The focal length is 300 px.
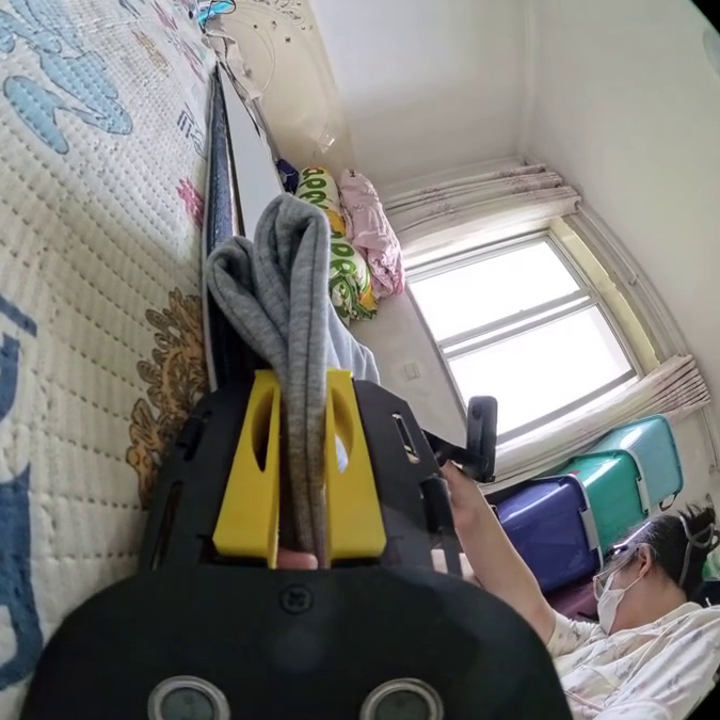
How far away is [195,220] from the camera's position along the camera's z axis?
179 millimetres

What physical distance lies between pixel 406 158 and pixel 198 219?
2.65m

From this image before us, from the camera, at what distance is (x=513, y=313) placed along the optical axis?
211.4 centimetres

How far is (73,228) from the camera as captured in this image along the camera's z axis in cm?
6.5

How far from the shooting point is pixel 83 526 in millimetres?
42

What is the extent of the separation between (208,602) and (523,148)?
3425mm

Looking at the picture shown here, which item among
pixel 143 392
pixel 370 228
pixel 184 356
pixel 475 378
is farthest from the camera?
pixel 475 378

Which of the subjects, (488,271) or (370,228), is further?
(488,271)

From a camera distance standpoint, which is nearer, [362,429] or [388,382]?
[362,429]

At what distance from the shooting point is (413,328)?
1891 millimetres

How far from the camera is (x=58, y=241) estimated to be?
0.188ft

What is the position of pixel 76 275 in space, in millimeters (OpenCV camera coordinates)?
(-89, -28, 65)

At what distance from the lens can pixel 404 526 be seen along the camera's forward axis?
0.217 ft

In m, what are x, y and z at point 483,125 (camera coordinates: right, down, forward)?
(1.156, -1.994, 2.032)

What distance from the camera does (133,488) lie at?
65 mm

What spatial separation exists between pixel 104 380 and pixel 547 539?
4.233 ft

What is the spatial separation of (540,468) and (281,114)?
256.6 centimetres

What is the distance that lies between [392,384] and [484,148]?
2342 millimetres

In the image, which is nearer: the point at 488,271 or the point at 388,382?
the point at 388,382

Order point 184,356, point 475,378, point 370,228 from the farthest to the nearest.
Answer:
point 475,378
point 370,228
point 184,356

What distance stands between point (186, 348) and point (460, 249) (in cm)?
246.6

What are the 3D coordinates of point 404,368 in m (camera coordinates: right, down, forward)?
(0.271, 0.050, 1.809)

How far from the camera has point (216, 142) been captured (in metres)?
0.26
